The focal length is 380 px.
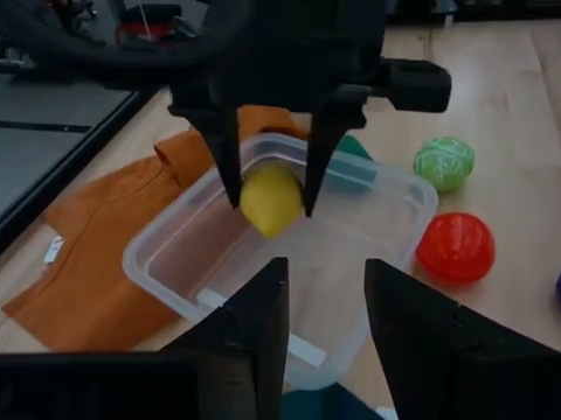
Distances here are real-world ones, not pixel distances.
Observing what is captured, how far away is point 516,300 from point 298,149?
0.656 ft

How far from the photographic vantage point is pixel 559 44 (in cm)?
50.5

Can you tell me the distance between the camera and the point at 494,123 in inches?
15.99

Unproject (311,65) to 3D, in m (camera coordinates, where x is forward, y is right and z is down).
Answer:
(0.142, 0.012, -0.054)

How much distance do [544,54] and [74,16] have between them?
3488 millimetres

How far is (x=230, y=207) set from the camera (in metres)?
0.321

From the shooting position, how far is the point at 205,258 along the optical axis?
30.5cm

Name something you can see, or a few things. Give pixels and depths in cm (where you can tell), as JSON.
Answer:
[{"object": "clear tupperware", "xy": [151, 263]}, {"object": "orange cloth", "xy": [92, 257], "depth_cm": 34.1}]

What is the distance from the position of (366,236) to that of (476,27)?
46.3cm

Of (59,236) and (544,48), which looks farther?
(544,48)

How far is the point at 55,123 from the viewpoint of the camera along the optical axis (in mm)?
2406

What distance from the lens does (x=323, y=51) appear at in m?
0.138

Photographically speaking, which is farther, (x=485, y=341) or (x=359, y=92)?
(x=359, y=92)

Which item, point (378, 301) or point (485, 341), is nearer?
point (485, 341)

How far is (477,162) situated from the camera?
14.42 inches

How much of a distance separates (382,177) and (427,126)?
0.181 metres

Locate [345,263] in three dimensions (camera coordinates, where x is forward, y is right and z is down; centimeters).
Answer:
(30.8, 5.3, 4.4)

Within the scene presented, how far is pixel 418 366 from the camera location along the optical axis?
0.234 ft
